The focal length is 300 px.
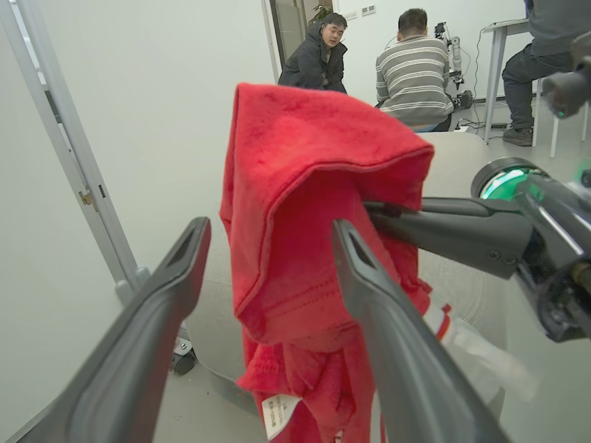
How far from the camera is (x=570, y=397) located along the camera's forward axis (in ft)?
2.008

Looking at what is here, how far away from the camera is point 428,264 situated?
0.469 meters

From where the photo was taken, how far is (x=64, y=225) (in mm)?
649

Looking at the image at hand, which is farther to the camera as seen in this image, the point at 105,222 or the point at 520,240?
the point at 105,222

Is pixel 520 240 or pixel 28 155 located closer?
pixel 520 240

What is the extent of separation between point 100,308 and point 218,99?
78.8cm

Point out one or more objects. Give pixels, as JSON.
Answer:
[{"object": "fabric", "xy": [298, 203]}]

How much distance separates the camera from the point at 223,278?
543 mm

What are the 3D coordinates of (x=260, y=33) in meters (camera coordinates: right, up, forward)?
(-0.149, 0.827, 1.288)

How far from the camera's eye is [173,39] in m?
0.886

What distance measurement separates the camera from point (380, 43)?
364.0 cm

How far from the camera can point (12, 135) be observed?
1.785ft

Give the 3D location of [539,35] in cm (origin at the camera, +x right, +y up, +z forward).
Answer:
(130.0, 98.9, 165.9)

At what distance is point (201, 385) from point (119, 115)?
28.58 inches

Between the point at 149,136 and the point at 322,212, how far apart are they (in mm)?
861

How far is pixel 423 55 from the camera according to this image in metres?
1.897

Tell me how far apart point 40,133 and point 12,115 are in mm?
60

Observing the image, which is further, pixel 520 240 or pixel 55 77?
pixel 55 77
